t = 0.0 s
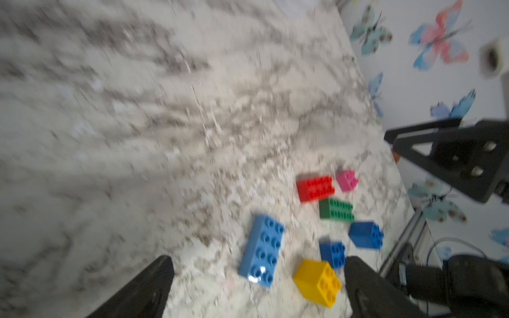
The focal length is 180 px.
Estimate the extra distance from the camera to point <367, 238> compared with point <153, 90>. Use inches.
4.4
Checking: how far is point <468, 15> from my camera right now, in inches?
18.1
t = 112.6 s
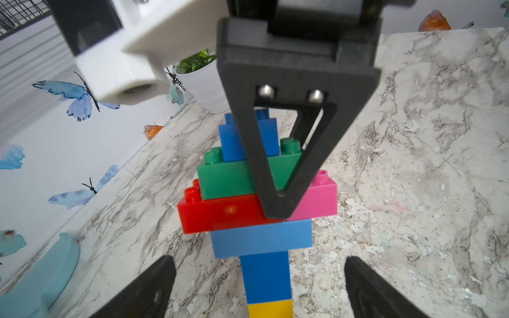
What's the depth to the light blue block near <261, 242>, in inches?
4.3
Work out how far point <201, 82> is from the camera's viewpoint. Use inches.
15.8
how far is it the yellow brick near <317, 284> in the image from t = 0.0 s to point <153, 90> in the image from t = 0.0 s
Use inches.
10.7
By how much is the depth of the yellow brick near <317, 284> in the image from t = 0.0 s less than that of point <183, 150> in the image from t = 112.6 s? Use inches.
9.0
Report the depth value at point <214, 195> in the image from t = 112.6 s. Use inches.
4.0
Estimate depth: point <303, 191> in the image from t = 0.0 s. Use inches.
10.6
